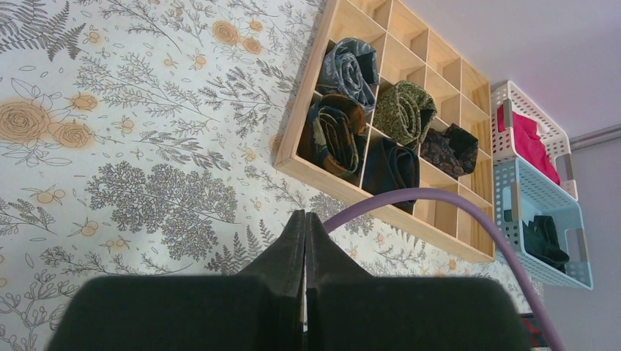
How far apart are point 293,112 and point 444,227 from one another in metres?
0.34

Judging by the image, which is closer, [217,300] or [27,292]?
[217,300]

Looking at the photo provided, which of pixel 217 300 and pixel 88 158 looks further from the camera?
pixel 88 158

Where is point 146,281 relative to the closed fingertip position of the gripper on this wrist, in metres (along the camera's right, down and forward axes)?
(-0.016, -0.008, -0.116)

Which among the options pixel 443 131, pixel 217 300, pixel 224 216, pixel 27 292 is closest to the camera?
pixel 217 300

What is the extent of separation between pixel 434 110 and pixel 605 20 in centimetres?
39.2

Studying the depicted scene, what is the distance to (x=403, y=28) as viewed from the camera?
26.31 inches

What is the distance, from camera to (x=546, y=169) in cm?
78.4

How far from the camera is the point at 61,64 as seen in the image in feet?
1.07

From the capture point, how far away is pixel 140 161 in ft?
1.13

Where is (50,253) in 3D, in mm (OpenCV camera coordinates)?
(-238, 68, 282)

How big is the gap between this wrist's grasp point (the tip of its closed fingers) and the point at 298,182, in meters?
0.30

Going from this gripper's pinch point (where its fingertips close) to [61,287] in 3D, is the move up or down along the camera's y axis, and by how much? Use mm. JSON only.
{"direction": "down", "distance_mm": 79}

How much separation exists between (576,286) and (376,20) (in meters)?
0.72

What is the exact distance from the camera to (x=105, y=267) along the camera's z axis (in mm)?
302

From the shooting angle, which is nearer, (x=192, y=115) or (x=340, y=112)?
(x=192, y=115)

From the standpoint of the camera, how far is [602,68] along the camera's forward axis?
0.67 meters

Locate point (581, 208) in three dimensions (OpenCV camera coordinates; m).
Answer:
(0.694, 0.075, 0.800)

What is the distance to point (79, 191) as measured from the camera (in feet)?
1.00

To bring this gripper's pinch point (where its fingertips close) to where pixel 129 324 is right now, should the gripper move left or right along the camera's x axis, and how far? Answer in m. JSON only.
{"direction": "left", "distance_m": 0.016}

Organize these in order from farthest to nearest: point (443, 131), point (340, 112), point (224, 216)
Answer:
point (443, 131)
point (340, 112)
point (224, 216)

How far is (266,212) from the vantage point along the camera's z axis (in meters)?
0.41

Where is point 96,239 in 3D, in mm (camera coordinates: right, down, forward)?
(-210, 59, 304)

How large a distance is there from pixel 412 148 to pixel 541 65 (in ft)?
1.42

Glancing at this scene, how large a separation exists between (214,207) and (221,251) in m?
0.05

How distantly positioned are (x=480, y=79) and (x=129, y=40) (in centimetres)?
73.3

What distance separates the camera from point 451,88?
0.66 m
